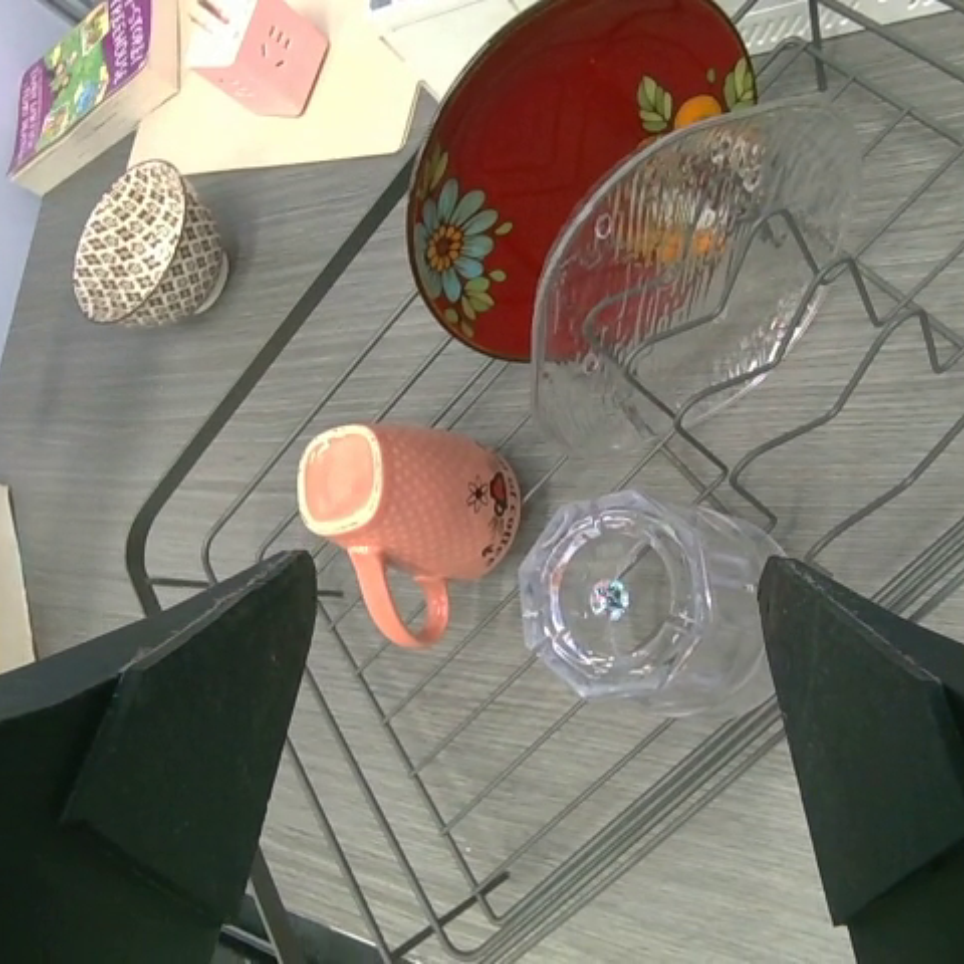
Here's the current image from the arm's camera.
1. please estimate depth for the handled pink mug
(in inches)
12.3 inches
2. Is the gap between the fingertips and the red plate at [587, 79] smaller than 4 inches? (yes/no)
No
3. What is the projected distance from the fingertips to the brown-and-white patterned bowl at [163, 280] along the approach direction in inches?
12.9 inches
4. Q: lateral offset of the handled pink mug from the end effector's fingertips. (in inches)
Left 1.9 inches
